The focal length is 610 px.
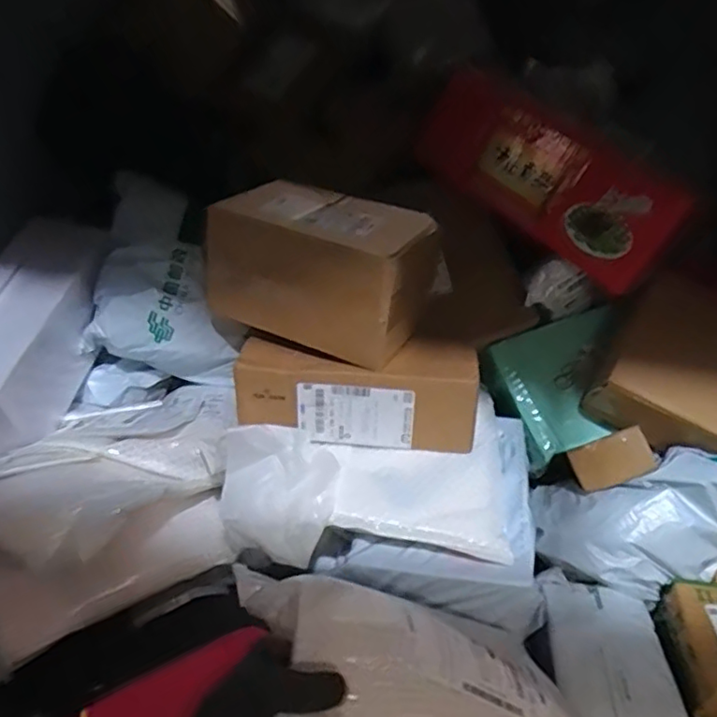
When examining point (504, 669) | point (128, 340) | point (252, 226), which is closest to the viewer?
point (504, 669)

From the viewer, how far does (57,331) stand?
0.724m

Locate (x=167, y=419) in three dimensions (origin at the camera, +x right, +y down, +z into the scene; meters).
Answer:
(-0.221, 0.071, 0.699)

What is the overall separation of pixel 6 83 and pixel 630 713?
93.4cm

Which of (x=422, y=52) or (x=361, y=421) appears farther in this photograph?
(x=422, y=52)

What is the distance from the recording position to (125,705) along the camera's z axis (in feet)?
1.295

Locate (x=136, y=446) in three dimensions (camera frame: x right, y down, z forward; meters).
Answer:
(-0.243, 0.096, 0.663)

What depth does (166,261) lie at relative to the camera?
736 mm

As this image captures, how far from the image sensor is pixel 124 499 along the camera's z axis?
54.0 centimetres

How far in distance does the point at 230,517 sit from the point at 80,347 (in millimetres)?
321

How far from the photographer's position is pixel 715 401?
69.6cm

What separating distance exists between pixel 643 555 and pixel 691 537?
5.1 cm

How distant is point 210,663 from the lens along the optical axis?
0.424 meters

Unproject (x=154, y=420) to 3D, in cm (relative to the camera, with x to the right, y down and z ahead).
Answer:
(-23.3, 7.1, 69.3)

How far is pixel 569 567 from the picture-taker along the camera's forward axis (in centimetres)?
68.1

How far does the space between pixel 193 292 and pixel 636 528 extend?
1.858 ft

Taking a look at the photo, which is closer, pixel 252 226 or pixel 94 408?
pixel 252 226

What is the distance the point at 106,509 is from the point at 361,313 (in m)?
0.310

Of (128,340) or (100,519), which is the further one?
(128,340)

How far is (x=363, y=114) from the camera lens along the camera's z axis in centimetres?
94.4

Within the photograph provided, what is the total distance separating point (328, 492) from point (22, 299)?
1.315 feet

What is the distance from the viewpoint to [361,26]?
970mm

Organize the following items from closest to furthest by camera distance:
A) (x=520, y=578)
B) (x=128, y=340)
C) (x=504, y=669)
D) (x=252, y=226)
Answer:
(x=504, y=669) < (x=520, y=578) < (x=252, y=226) < (x=128, y=340)
